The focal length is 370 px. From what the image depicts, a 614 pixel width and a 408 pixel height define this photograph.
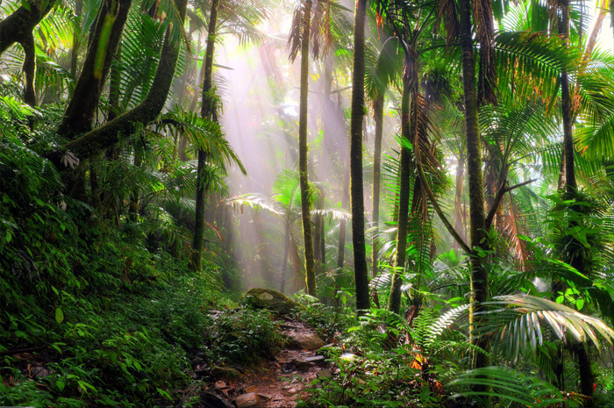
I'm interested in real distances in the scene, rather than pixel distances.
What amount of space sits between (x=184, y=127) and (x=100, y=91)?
1330mm

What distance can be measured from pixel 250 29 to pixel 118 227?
427 inches

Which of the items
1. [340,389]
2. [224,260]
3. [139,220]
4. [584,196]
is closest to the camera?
[340,389]

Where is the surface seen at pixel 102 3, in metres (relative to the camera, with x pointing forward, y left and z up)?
(5.40, 3.01, 2.94)

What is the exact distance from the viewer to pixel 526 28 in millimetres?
7715

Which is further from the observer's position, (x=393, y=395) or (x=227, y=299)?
(x=227, y=299)

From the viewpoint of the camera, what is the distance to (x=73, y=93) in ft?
17.3

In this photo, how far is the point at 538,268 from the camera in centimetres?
367

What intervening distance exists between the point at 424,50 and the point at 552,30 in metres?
2.79

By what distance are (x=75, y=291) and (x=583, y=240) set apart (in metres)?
5.26

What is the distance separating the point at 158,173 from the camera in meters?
8.25

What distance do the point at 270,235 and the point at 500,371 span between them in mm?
20464

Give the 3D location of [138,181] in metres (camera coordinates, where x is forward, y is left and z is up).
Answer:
(5.54, 2.55, 0.34)

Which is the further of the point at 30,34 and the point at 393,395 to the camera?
the point at 30,34

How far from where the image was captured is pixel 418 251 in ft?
19.1

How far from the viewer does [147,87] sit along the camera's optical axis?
636 centimetres

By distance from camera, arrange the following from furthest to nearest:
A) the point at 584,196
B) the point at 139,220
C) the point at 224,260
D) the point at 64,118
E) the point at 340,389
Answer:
the point at 224,260
the point at 139,220
the point at 64,118
the point at 584,196
the point at 340,389

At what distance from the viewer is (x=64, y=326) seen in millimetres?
3240

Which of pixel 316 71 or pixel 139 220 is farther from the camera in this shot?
pixel 316 71

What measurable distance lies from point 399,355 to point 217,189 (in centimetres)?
527

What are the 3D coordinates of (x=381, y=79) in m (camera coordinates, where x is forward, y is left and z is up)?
(7.05, -1.44, 2.39)

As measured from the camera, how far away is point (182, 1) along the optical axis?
6.02 m

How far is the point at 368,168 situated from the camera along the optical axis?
18312 millimetres
